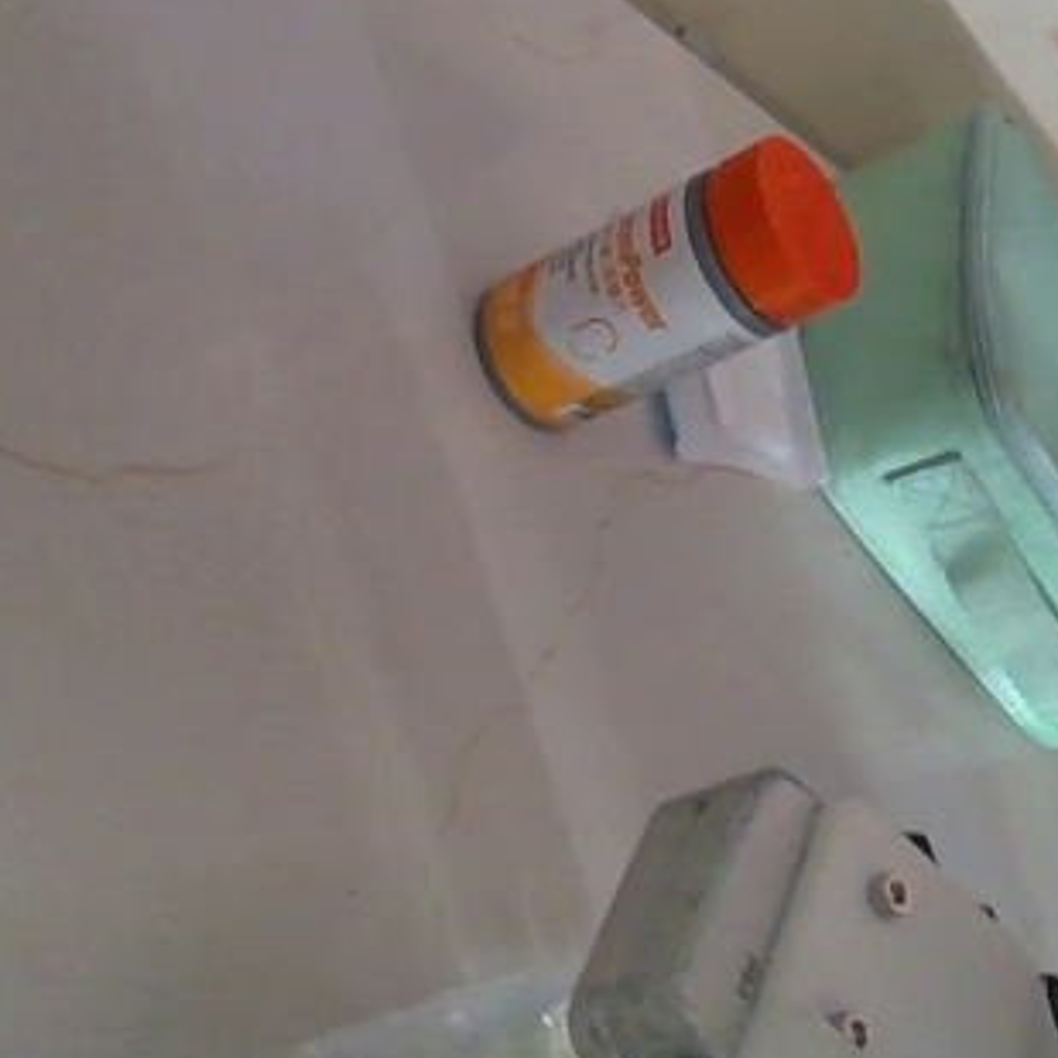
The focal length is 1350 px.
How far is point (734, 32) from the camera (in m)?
0.668
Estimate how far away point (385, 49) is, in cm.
43.7
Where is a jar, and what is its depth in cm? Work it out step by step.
Location: (672, 279)
Endpoints: (484, 374), (843, 204)
Span in pixels = sqrt((843 - 484)^2 + (374 - 204)^2) = 397 px
True span ≈ 11.8 cm
Depth = focal length * true span / span in pixels = 1350 * 11.8 / 397 = 40.1 cm
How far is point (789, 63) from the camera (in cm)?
69.2
